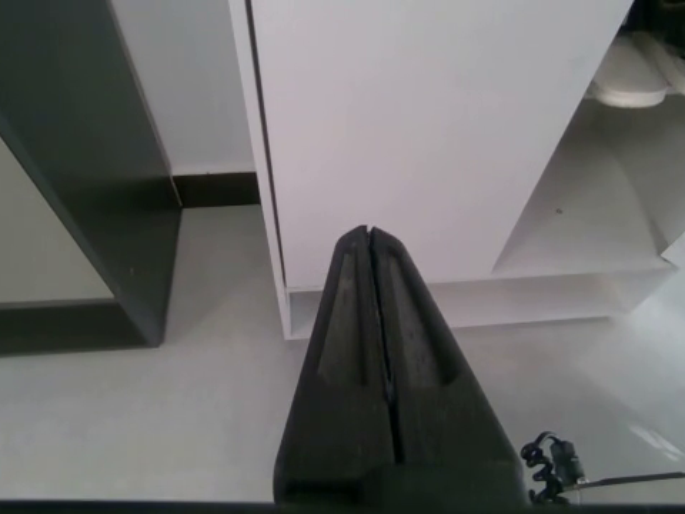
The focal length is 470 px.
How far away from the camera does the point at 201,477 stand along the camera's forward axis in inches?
19.02

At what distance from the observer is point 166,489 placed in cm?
47.7

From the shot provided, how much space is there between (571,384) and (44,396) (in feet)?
2.029

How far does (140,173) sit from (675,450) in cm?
68.0

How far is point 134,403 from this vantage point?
522 millimetres

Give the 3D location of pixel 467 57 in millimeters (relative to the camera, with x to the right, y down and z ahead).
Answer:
(77, -123, 288)

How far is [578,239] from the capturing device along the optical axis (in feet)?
1.717

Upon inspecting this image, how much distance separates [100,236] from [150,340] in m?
0.165

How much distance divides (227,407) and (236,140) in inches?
13.12

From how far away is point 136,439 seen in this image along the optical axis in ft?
1.644

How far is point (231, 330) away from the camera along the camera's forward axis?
1.890 feet

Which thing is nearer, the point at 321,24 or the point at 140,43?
the point at 321,24

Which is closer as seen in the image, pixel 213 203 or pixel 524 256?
pixel 524 256

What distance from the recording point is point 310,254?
0.434 m

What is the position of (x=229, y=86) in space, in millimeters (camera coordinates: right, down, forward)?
(-134, -201, 546)

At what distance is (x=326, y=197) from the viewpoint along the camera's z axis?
376 millimetres

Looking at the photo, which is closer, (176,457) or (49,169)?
(49,169)

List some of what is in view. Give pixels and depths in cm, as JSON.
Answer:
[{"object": "floor", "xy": [90, 414], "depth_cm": 51.2}]
